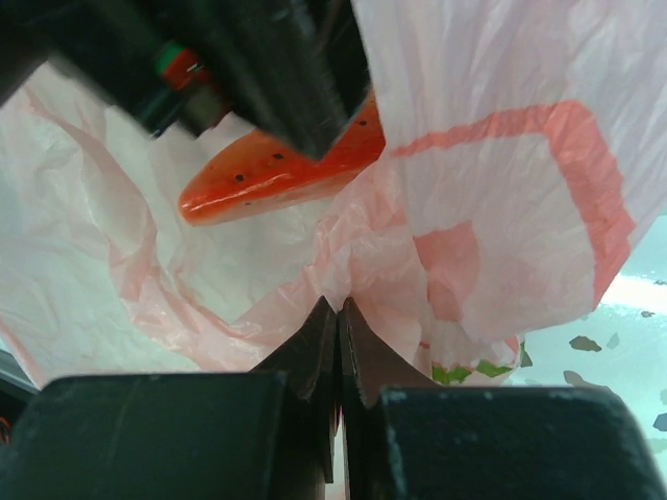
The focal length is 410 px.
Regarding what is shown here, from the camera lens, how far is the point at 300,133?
0.083 metres

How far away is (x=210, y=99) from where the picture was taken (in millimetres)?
92

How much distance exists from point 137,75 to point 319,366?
6.9 centimetres

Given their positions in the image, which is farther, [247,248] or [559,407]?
[247,248]

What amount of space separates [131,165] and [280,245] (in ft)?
0.306

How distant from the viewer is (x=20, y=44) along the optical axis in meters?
0.073

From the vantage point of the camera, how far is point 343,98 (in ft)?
0.299

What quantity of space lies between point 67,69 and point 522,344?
0.689ft

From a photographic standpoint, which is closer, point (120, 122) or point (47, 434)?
point (47, 434)

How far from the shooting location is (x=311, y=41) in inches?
2.80

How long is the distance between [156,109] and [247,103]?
19 mm

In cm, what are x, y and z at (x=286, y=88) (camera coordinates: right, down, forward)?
(-1.0, -3.0, 7.3)

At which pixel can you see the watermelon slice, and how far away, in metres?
[282, 172], 0.158 metres

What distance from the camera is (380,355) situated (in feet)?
0.296

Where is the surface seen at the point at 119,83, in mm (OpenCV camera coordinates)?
(-44, -34, 80)

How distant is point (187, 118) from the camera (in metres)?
0.091

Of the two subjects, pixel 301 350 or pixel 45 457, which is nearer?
pixel 45 457

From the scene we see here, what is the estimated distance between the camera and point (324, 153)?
0.295ft
